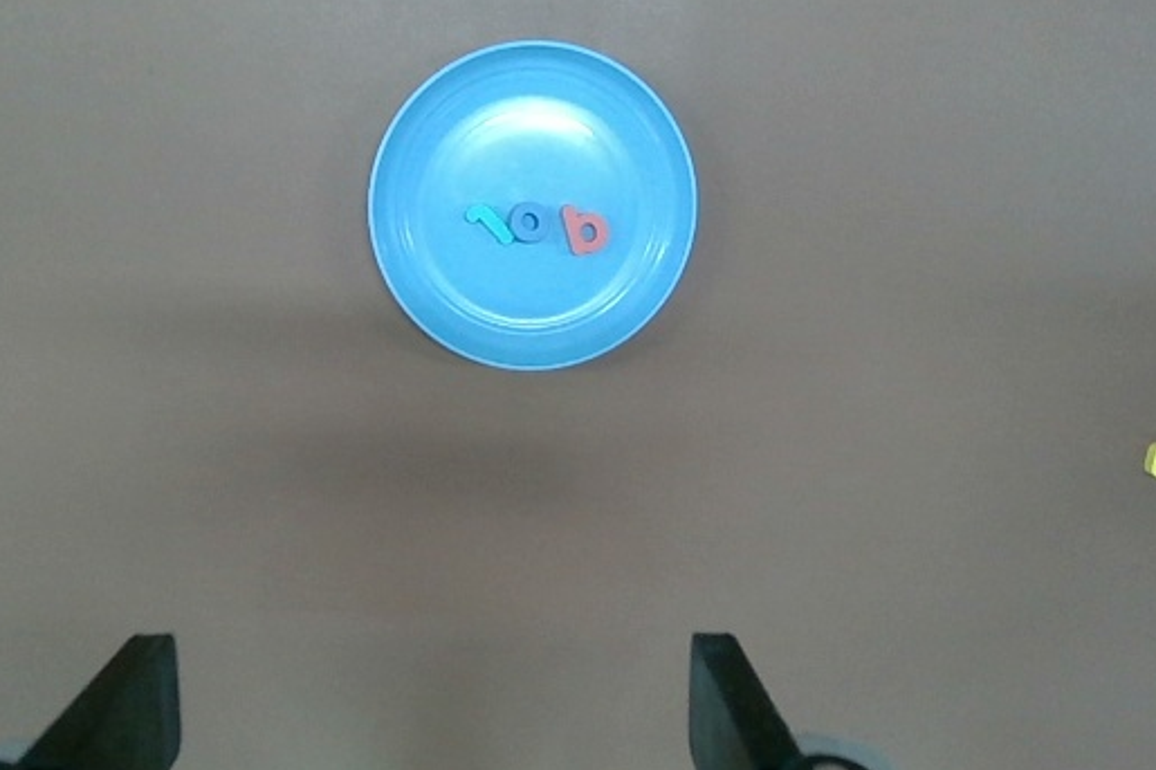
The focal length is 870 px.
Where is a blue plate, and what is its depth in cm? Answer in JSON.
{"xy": [533, 180], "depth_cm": 53.9}
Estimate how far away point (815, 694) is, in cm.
62.9
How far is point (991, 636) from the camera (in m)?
0.625
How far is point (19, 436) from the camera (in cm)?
56.3
